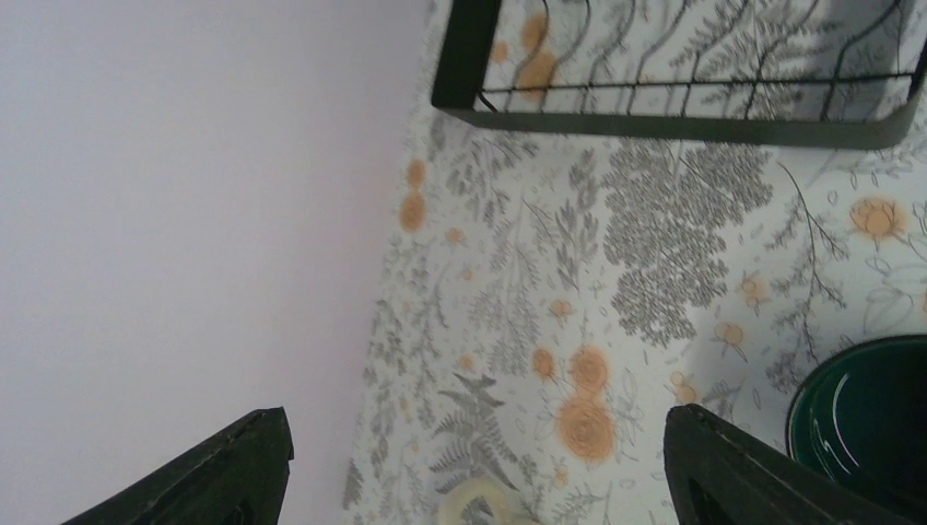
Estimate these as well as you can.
Is the separation between the cream handle at (x=481, y=487) and the tool tip below 7.9 in? Reply YES or NO.
NO
